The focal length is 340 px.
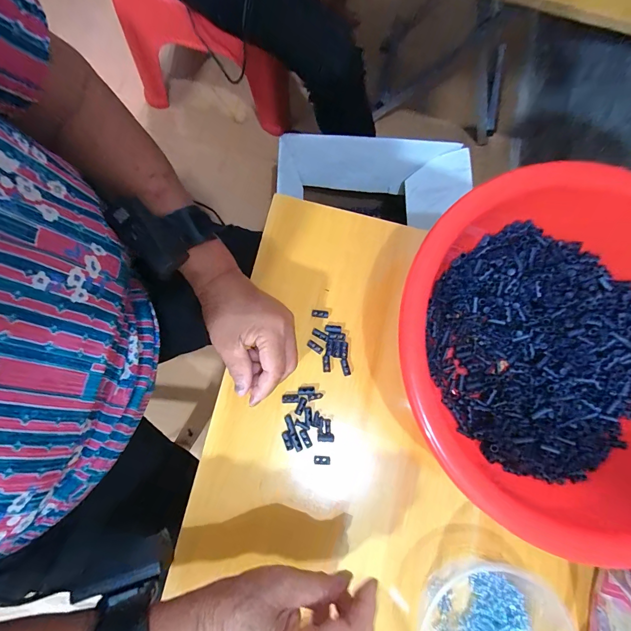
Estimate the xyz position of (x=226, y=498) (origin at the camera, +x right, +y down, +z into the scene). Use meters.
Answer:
(-0.092, 0.188, 0.347)

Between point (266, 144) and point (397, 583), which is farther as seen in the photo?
point (266, 144)

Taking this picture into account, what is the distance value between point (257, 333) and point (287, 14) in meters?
0.588

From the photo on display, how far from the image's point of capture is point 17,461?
20.6cm

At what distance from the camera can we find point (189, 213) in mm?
319

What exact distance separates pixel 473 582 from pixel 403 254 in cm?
34.9

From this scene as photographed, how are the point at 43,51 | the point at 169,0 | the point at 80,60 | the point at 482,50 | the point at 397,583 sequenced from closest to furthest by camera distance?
the point at 43,51
the point at 80,60
the point at 397,583
the point at 169,0
the point at 482,50

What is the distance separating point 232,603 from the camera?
0.828 feet

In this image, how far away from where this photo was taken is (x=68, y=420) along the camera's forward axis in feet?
0.795

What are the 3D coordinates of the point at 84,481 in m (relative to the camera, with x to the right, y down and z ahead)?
(-0.210, 0.151, 0.307)

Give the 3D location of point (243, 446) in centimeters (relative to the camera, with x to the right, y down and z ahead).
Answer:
(-7.6, 13.8, 35.7)

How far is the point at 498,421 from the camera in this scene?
35.6 cm

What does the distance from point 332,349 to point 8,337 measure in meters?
0.269

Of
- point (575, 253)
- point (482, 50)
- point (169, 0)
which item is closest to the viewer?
point (575, 253)

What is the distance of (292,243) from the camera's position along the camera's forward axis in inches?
15.65

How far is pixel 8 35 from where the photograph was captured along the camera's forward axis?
20.9 cm

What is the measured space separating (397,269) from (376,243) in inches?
1.56

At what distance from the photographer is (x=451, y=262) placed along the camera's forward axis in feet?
1.215

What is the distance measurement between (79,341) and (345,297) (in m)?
0.256

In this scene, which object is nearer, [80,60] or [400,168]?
[80,60]

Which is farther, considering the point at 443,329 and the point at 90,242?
the point at 443,329

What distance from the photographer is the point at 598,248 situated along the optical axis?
374 millimetres

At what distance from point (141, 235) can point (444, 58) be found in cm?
100.8
